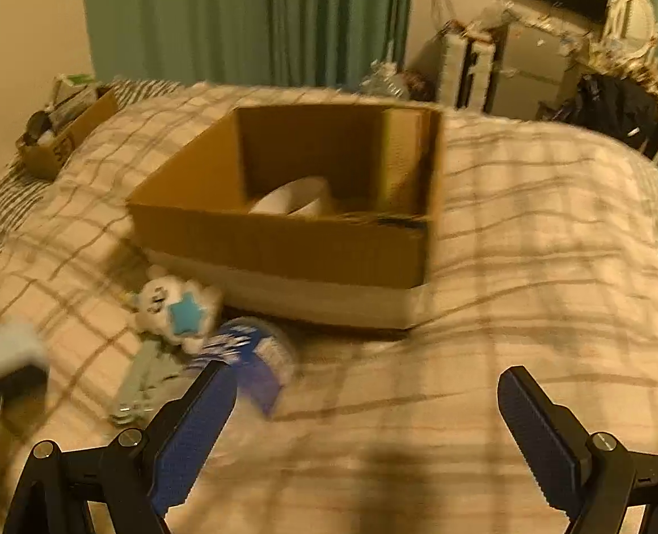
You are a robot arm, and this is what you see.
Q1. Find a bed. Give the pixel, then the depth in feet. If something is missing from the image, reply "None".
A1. column 539, row 240, 0.9 ft

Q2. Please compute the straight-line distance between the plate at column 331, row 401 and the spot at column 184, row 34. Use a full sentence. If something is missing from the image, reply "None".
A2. None

